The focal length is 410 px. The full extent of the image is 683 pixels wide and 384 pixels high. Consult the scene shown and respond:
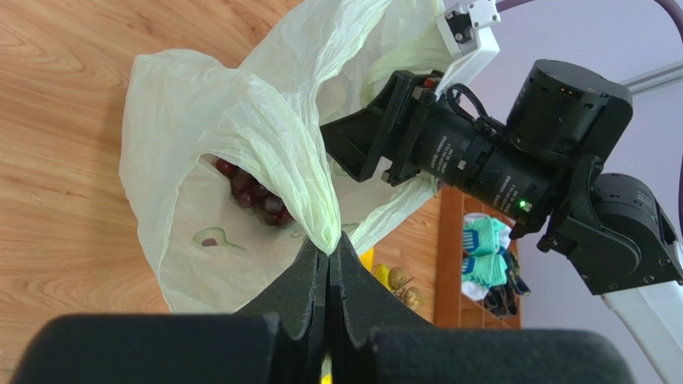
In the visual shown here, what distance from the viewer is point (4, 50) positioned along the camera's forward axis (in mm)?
342

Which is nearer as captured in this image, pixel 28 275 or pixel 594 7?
pixel 28 275

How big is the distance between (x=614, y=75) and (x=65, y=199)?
1.02 metres

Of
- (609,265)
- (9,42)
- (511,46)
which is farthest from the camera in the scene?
(511,46)

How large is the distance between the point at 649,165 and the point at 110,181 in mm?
967

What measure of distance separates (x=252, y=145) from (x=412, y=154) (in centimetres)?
23.1

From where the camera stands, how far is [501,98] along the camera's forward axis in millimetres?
965

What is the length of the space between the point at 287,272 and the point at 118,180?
1.158ft

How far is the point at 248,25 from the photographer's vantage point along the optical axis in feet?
1.86

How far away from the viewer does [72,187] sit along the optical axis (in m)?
0.36

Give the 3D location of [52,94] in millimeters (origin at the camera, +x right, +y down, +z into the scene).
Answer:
(-263, -89, 362)

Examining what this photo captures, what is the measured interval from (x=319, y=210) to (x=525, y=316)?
0.93 meters

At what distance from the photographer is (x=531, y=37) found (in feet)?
2.59

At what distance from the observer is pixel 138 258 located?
1.263ft

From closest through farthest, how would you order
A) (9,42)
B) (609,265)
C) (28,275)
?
1. (609,265)
2. (28,275)
3. (9,42)

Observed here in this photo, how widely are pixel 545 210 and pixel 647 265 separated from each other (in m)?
0.07

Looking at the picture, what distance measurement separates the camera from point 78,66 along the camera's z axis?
0.39 meters

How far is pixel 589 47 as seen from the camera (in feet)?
2.66

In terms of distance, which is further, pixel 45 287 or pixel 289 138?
pixel 45 287

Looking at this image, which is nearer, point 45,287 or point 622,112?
point 622,112

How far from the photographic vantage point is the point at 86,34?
398 mm

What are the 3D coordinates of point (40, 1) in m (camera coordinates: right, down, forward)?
(-0.283, -0.179, 0.372)

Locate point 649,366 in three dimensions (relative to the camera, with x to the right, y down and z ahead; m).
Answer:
(0.547, 0.310, 0.742)
